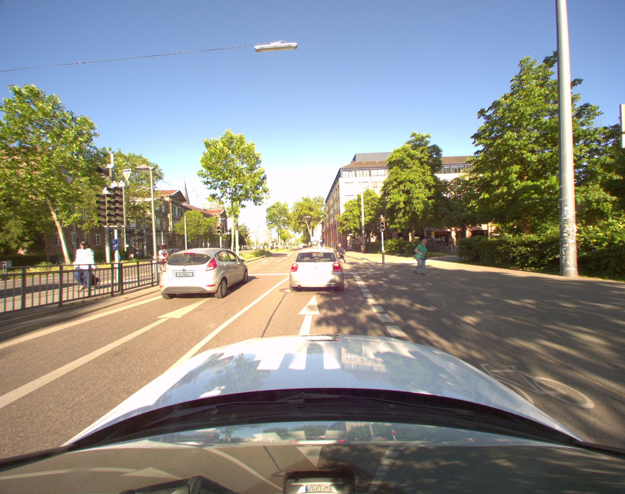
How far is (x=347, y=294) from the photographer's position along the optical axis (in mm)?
7017

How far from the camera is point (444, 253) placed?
20967 millimetres

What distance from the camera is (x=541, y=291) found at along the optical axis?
6.26m

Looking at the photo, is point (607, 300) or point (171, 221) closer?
point (607, 300)

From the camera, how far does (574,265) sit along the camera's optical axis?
26.9ft

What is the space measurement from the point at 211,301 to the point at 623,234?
13.1 metres

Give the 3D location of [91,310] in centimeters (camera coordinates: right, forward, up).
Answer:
(-522, 541, -148)

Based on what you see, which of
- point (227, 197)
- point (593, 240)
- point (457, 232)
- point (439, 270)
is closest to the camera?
point (593, 240)

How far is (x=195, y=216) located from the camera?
65602mm

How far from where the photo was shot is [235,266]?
8044 millimetres

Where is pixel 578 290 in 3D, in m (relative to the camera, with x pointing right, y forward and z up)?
(6.92, 6.18, -1.17)

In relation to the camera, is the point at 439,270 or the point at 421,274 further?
the point at 439,270

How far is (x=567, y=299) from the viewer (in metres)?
5.51

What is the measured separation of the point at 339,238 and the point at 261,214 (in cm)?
2833

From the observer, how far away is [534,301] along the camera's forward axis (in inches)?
216

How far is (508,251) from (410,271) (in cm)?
473

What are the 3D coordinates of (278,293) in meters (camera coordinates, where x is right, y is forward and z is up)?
(-1.20, 7.36, -1.48)

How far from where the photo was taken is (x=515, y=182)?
10.8 meters

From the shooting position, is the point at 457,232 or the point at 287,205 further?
the point at 287,205

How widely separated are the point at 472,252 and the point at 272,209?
2126 inches

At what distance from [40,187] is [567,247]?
2889 cm

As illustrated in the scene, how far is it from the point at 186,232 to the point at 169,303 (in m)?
66.6

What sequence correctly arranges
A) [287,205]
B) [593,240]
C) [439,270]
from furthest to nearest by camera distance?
[287,205] > [439,270] > [593,240]
